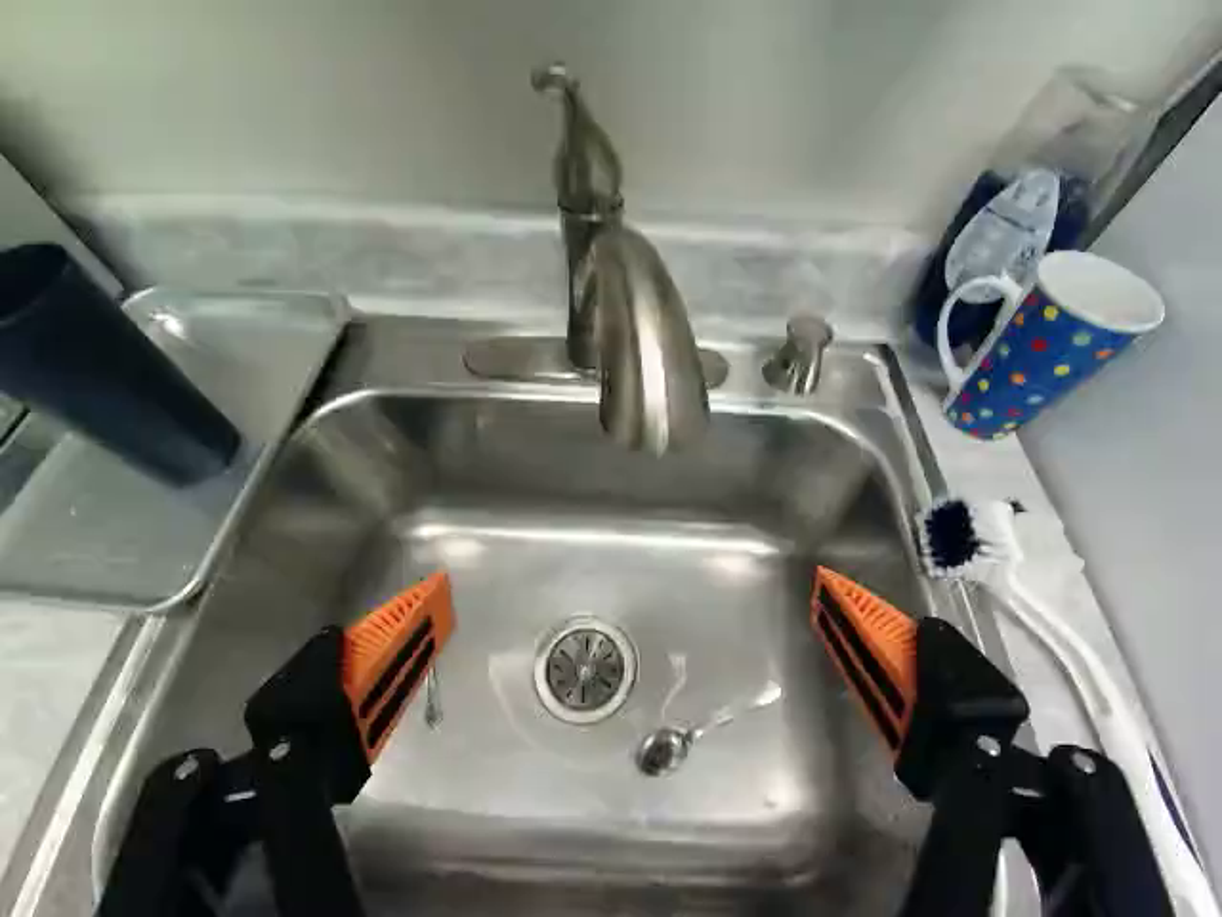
Which direction, right or left from the camera's perspective, does the drain travel if someone pushes it directly toward the dark cup?

left

To stop the dark cup from being pushed sideways into the drain, which side of the dark cup should a stopper go on, left or right, as the camera sees it?

right

When rendering a z-buffer whose values increase with distance from the camera, which has the larger value, the dark cup or the drain?

the drain

Tearing strips off a print of this image starting at its top, which of the drain or the dark cup is torn away first?

the dark cup

If the picture were mirrored top-to-bottom, would the drain then sit nearer the top edge than the dark cup?

yes

